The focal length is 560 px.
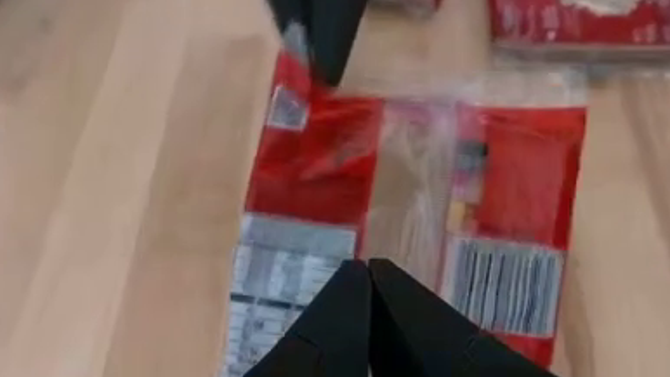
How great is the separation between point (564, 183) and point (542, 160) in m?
0.01

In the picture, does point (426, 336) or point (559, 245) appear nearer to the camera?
point (426, 336)

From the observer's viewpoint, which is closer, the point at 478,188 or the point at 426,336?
the point at 426,336

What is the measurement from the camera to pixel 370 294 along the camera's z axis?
0.09 metres

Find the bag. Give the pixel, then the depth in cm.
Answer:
(408, 209), 18.2 cm

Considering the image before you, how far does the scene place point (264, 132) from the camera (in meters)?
0.18

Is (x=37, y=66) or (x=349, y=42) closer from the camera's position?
(x=349, y=42)

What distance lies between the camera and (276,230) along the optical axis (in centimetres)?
18.0

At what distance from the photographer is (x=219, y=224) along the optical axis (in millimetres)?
267

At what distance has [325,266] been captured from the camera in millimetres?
178

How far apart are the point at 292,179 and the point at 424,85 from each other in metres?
0.14

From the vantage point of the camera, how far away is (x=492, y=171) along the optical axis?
187mm

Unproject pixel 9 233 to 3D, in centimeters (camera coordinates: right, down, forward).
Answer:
(-16.2, 2.2, 27.3)

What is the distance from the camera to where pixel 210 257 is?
0.844 ft

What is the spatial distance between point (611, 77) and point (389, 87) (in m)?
0.12

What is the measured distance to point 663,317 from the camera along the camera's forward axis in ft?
0.75

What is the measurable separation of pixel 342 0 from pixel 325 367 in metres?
0.15

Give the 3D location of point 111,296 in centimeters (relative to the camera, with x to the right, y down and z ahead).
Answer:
(-10.1, 4.9, 25.0)
